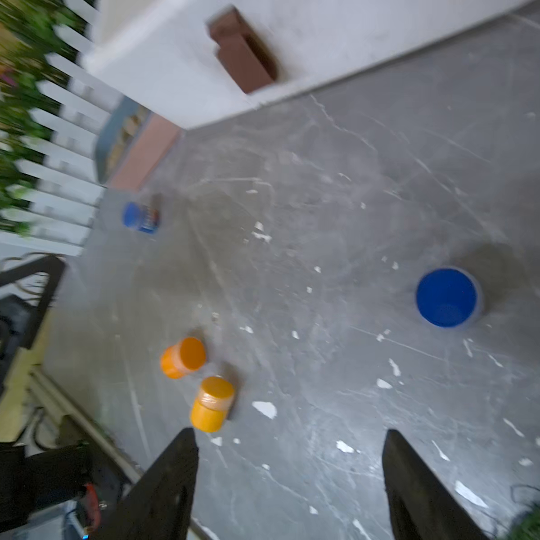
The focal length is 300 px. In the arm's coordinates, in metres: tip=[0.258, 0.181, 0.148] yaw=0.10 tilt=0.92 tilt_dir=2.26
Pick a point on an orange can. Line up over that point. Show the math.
Orange can: at (182, 358)
Going straight down, the gripper lands at: (405, 399)
Offset right in the picture ≈ -0.202 m
Offset up in the picture ≈ 0.022 m
Picture right, in the arm's axes = (cos(yaw), sin(yaw)) = (cos(0.10), sin(0.10)) = (0.995, 0.100)
Picture up, in the arm's axes = (-sin(yaw), cos(yaw)) = (-0.100, 0.995)
Move = offset right × picture right + offset up × picture up = -0.202 × (0.995, 0.100) + 0.022 × (-0.100, 0.995) = (-0.203, 0.002) m
Goal = tip + move = (0.258, 0.181) + (-0.203, 0.002) = (0.055, 0.183) m
Distance to move = √((-0.203)² + 0.002²) = 0.203 m
Already lined up (within 0.02 m)? 0.203 ≥ 0.02, so no
